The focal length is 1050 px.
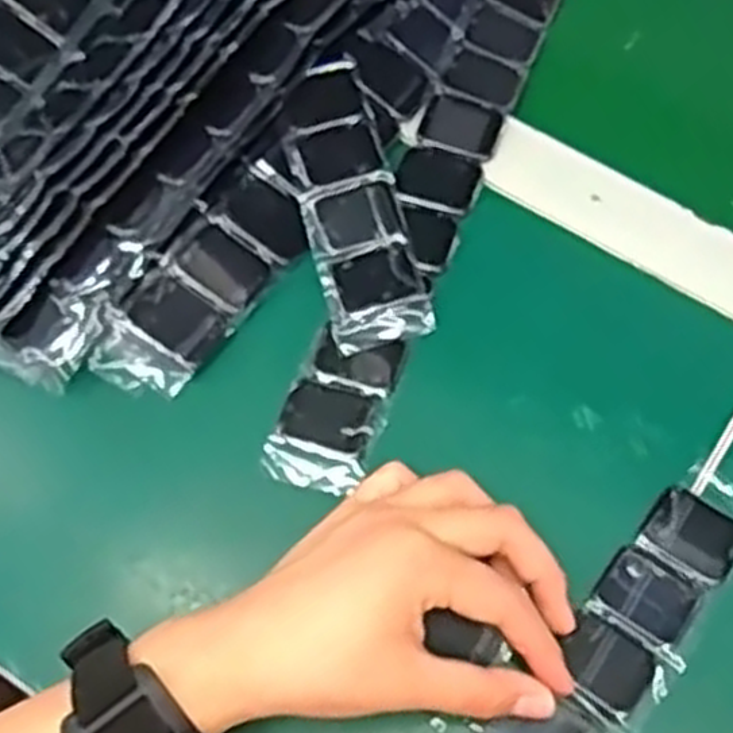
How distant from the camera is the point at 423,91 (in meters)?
0.53

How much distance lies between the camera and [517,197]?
50.4cm

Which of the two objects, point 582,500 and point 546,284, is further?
point 546,284

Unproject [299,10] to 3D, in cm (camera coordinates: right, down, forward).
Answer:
(-3.1, -17.0, 51.4)

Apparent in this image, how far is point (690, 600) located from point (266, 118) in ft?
0.96

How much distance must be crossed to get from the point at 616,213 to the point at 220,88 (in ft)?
0.64

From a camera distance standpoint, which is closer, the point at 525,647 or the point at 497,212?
the point at 525,647

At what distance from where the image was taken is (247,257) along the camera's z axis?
487 mm

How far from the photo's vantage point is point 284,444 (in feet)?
1.50

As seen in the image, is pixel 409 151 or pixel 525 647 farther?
pixel 409 151

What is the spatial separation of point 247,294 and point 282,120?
90mm

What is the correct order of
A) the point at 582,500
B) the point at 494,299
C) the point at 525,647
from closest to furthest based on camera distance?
the point at 525,647, the point at 582,500, the point at 494,299

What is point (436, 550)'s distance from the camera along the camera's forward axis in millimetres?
374

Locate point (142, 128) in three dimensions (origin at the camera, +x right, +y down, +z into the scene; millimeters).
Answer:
(-101, -108, 493)

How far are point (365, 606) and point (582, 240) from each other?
21.7 cm

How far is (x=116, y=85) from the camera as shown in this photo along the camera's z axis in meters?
0.51

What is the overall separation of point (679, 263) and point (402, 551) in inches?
8.22

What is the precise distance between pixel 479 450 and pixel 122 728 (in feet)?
0.60

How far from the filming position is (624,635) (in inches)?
16.12

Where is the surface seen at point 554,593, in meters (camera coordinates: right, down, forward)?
(0.074, 0.089, 0.405)

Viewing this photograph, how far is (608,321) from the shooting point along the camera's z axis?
477 mm

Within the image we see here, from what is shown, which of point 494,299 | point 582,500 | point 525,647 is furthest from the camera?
point 494,299

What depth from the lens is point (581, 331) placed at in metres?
0.48
